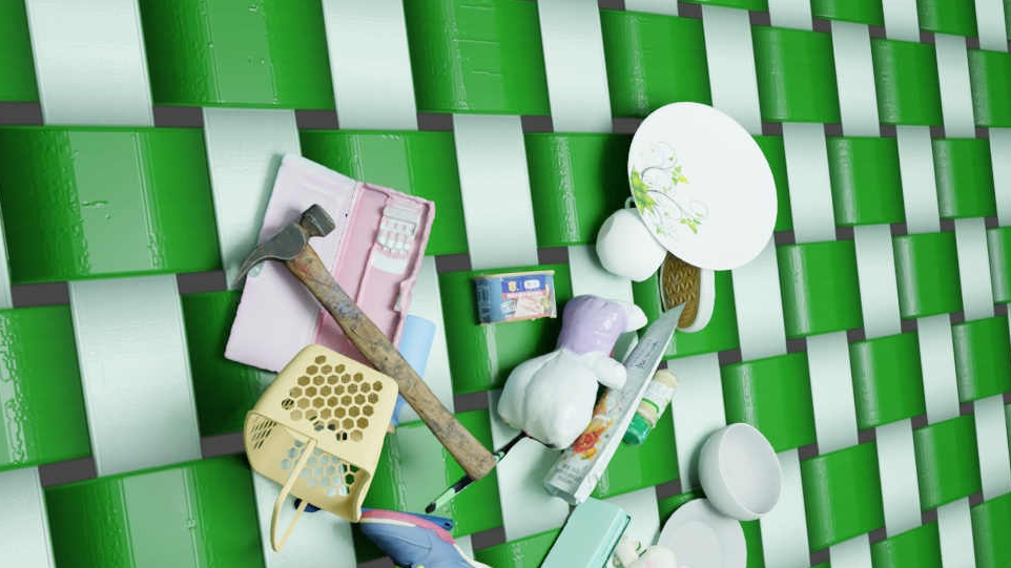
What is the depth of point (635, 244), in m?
1.213
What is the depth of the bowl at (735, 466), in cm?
134.9
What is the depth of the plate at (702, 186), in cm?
126.2
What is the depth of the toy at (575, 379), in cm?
115.4
